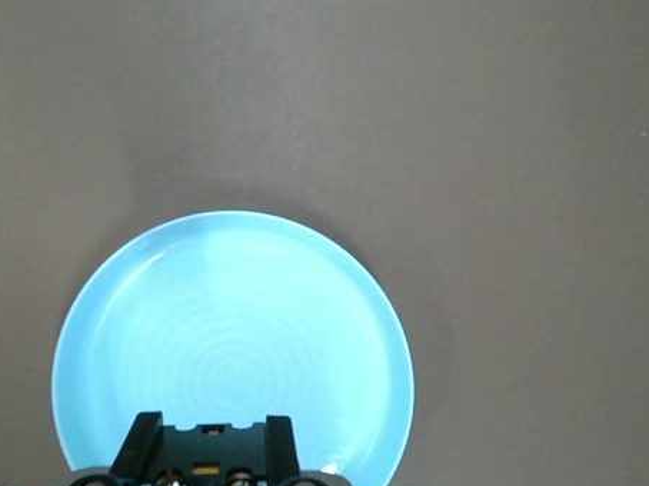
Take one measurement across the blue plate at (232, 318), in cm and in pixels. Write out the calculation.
Physical size ~ 17.9 cm
Edges: (64, 327), (410, 371)
Apparent size = sqrt((410 - 64)**2 + (371 - 327)**2) = 349 px
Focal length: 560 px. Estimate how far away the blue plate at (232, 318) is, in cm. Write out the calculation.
Depth = focal length * physical size / apparent size = 560 * 17.9 / 349 = 28.7 cm
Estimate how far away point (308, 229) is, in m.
0.283
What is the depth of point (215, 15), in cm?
29.6
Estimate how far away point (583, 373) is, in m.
0.298
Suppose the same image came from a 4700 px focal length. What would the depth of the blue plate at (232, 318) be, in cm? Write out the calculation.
Depth = focal length * physical size / apparent size = 4700 * 17.9 / 349 = 241.1 cm
